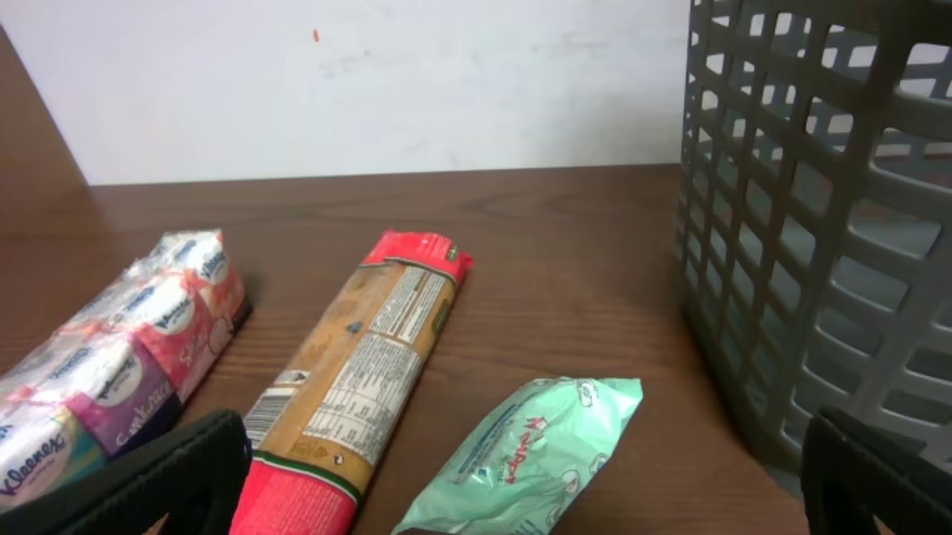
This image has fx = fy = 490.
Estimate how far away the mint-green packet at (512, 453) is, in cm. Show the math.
True span ≈ 5.5 cm
Opposite edges: (479, 426), (570, 502)
Span in pixels = sqrt((570 - 479)^2 + (502 - 426)^2) = 119 px
Depth = focal length * true span / span in pixels = 490 * 5.5 / 119 = 22.6 cm
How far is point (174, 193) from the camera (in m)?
0.61
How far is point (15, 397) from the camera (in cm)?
24.2
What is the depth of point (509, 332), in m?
0.36
